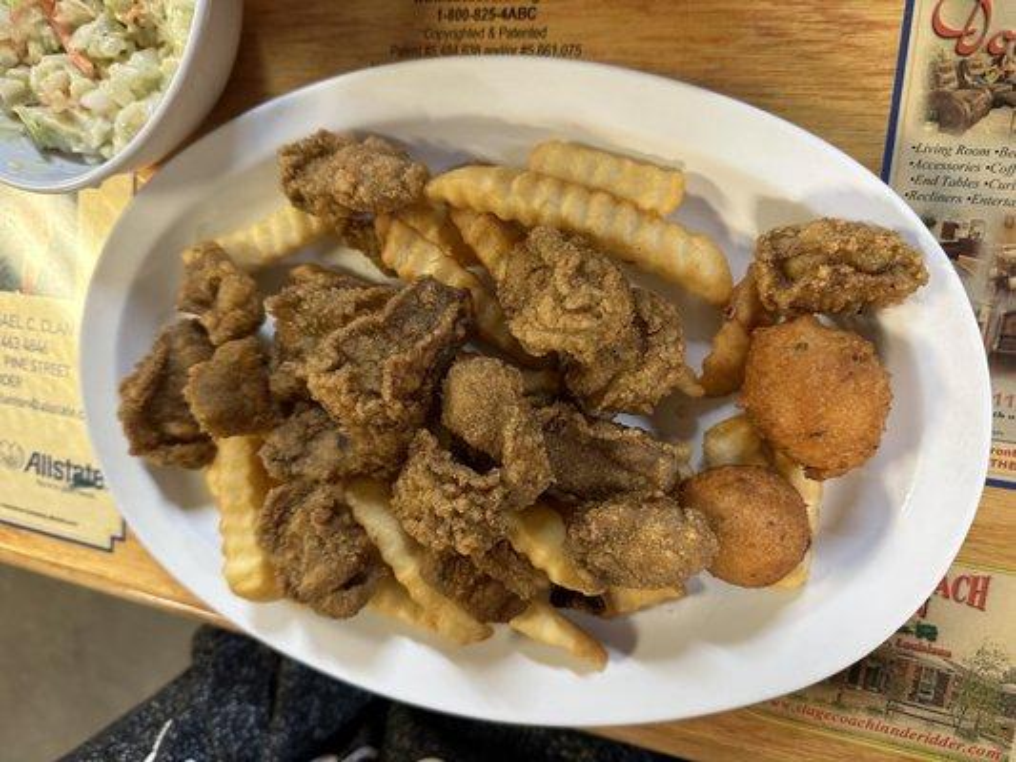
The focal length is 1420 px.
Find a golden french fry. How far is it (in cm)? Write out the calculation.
Location: (591, 223)
Edges: (435, 178), (729, 273)
Size in the image = √((729 − 435)² + (273 − 178)²) = 309 px
Physical size ≈ 9.6 cm
Depth = focal length × physical size ÷ size in the image = 1420 × 9.6 ÷ 309 = 44.1 cm
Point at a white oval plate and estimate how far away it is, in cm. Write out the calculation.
Location: (723, 204)
Edges: (113, 242), (967, 517)
Size in the image = √((967 − 113)² + (517 − 242)²) = 897 px
Physical size ≈ 29.7 cm
Depth = focal length × physical size ÷ size in the image = 1420 × 29.7 ÷ 897 = 47.0 cm
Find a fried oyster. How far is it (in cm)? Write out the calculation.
Location: (835, 267)
Edges: (755, 267), (925, 267)
Size in the image = 925 − 755 = 170 px
Physical size ≈ 5.1 cm
Depth = focal length × physical size ÷ size in the image = 1420 × 5.1 ÷ 170 = 42.6 cm
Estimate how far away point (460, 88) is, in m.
0.467
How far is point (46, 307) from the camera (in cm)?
57.7
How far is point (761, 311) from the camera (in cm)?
44.9
